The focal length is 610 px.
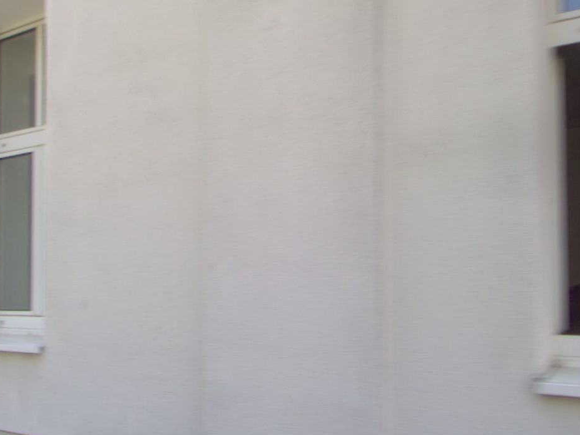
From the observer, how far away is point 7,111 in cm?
488

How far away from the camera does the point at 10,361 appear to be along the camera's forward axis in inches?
149

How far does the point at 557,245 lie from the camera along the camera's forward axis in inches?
104

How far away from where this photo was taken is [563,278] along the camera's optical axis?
8.74 feet

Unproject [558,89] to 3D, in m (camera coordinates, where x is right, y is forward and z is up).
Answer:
(1.16, 2.75, 0.53)

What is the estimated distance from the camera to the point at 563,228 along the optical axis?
8.79 ft

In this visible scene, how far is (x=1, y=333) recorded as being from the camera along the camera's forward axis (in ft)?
14.8

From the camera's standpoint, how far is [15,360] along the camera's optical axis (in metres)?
3.76

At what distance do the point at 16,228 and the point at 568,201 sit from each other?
13.2 feet

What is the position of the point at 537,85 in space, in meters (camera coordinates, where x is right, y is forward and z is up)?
(0.93, 2.37, 0.47)

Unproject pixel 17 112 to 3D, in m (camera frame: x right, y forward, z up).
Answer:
(-2.21, 4.98, 0.80)

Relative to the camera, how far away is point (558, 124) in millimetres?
2727

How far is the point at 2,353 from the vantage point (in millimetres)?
3809
